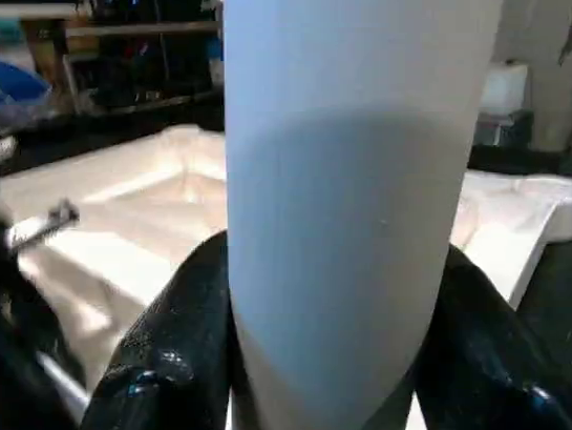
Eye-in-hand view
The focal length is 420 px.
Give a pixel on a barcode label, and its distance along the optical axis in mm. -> can't see any barcode label
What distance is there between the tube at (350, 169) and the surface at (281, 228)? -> ~13 millimeters
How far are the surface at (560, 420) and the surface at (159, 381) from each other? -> ~48 millimeters
